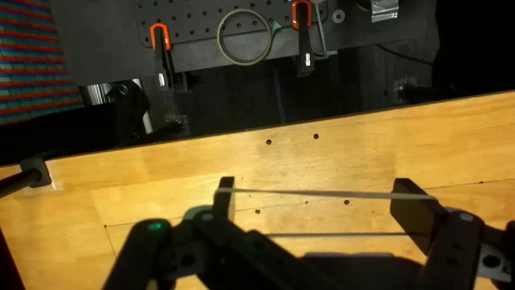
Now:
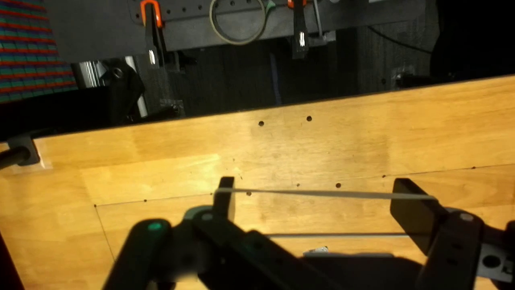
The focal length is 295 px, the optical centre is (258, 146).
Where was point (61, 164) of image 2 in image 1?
[72, 186]
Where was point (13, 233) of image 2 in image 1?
[23, 254]
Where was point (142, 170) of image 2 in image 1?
[151, 190]
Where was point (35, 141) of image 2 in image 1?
[47, 163]
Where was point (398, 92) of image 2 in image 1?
[403, 109]
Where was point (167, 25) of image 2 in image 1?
[175, 47]
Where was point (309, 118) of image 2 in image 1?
[316, 136]
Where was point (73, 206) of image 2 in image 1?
[83, 226]
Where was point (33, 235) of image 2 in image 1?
[43, 255]
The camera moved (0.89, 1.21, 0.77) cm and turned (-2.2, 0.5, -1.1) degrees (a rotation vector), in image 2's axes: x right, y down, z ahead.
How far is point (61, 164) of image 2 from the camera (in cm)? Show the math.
Match in image 1: (72, 186)
Lens distortion: small
Without the rotation = (72, 186) rotated by (2.2, -0.5, 1.1) degrees = (69, 171)
Shift in x = 69 − 61 = 8 px, too small to triangulate
Depth by eye ≈ 55.3 cm
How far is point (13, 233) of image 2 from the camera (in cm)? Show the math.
Match in image 1: (23, 254)
Lens distortion: small
Without the rotation = (23, 254) rotated by (2.2, -0.5, 1.1) degrees = (20, 238)
Shift in x = 20 − 13 = 7 px, too small to triangulate
Depth by eye ≈ 61.6 cm
